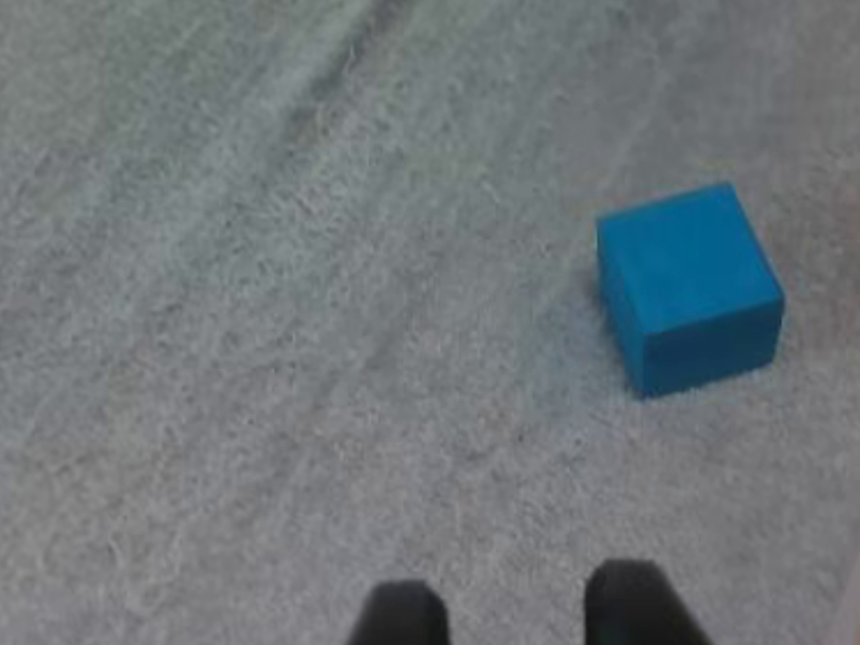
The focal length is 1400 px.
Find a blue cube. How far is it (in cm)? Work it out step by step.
Location: (688, 282)
Edges: (664, 201), (718, 379)
Size in the image = √((718 - 664)² + (379 - 201)²) = 186 px
Actual size ≈ 5.2 cm
Depth = focal length · actual size / size in the image = 1400 · 5.2 / 186 = 39.1 cm
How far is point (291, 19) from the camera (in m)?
0.50
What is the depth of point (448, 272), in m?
0.43
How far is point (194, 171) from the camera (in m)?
0.47
